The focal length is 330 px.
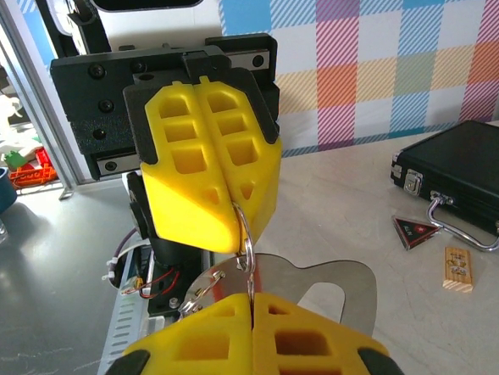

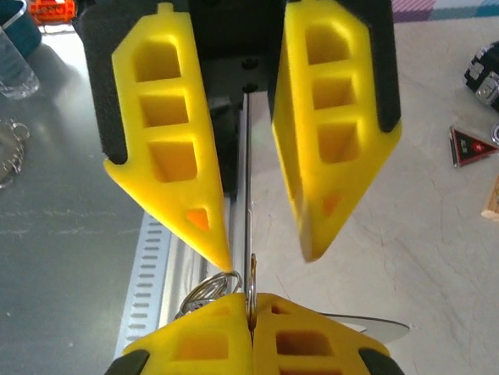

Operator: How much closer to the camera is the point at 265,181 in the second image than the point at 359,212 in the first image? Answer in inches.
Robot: 3.9 inches.
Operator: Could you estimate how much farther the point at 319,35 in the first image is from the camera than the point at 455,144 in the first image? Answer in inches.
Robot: 4.2 inches.
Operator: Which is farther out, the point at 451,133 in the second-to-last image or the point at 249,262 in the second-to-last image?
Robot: The point at 451,133 in the second-to-last image.
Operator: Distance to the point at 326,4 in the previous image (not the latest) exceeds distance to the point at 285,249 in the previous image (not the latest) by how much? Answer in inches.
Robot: 5.7 inches.
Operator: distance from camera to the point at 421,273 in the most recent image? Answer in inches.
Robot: 14.1 inches.
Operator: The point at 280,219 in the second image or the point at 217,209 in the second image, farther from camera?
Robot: The point at 280,219 in the second image.
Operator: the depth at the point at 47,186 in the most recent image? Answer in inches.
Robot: 17.9 inches.
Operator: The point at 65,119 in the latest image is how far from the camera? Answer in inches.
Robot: 20.7 inches.
